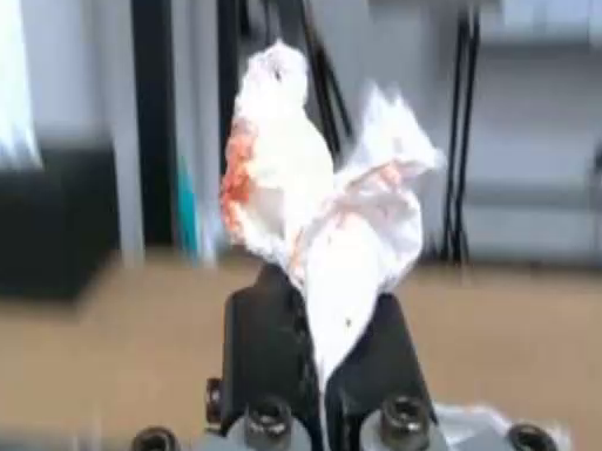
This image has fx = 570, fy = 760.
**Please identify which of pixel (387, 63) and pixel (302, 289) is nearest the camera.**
pixel (302, 289)

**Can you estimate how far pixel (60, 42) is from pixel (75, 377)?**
34.9 cm

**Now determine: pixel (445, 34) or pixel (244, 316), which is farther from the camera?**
pixel (445, 34)

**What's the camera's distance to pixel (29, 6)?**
57.0 cm

